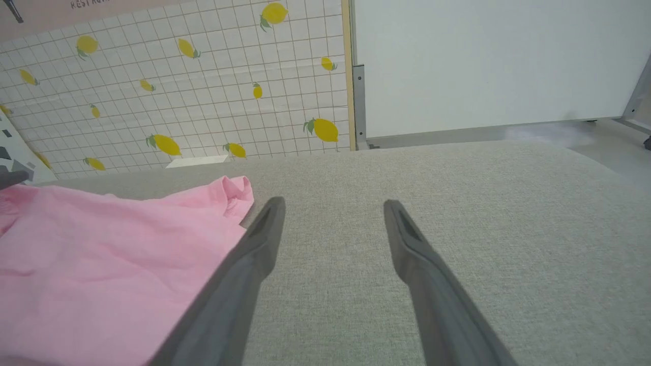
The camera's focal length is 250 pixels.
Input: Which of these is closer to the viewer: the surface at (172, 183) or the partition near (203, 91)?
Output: The surface at (172, 183), I think.
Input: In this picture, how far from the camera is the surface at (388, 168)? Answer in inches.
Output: Close to 12.9 in.
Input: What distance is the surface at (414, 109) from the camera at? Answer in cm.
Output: 98.2 cm or so.
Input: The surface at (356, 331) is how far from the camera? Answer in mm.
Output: Maybe 159 mm.
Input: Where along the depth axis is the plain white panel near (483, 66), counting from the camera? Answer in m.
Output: It's roughly 0.886 m from the lens.
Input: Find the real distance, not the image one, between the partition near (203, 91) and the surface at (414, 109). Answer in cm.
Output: That's roughly 76.1 cm.
